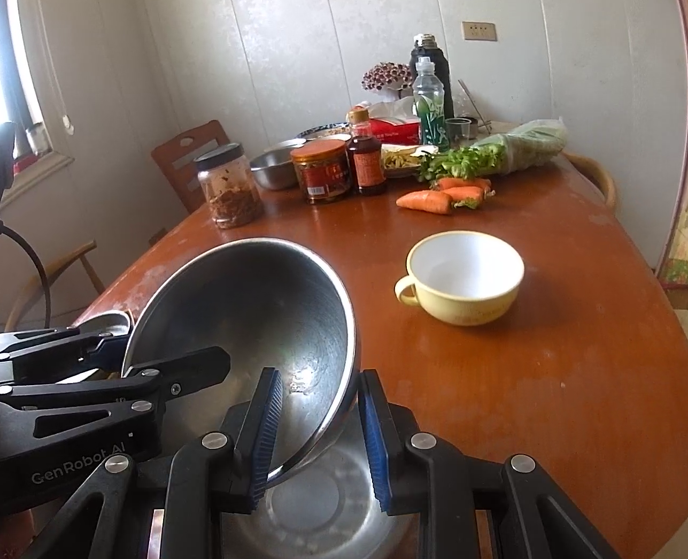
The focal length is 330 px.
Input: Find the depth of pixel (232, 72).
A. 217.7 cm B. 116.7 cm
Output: B.
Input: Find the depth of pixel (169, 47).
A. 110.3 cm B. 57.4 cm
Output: A.
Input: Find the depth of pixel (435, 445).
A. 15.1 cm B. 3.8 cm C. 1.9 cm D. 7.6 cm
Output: D.
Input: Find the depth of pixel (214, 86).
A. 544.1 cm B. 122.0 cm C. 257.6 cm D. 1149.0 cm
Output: B.
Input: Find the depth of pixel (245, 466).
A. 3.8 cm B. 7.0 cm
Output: B.
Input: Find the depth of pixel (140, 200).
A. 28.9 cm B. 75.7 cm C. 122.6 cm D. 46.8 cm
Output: C.
